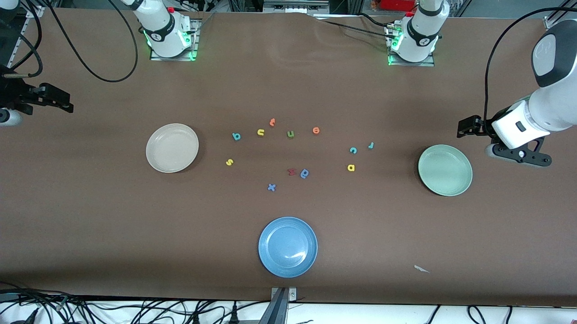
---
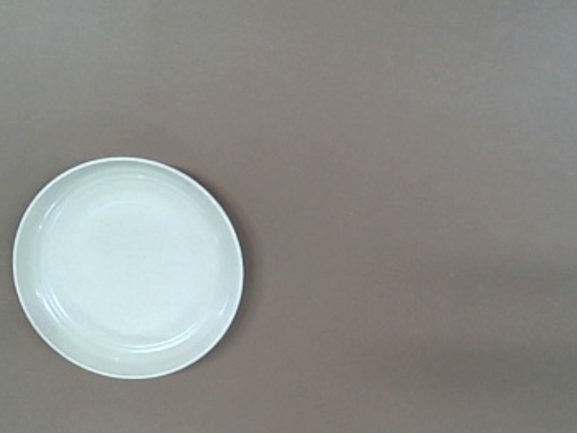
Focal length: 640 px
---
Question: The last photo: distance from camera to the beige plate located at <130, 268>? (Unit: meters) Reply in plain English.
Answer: The photo places the beige plate located at <130, 268> at a depth of 0.57 m.

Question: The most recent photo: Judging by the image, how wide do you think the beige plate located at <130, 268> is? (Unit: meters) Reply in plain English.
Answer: The breadth of the beige plate located at <130, 268> is about 0.20 m.

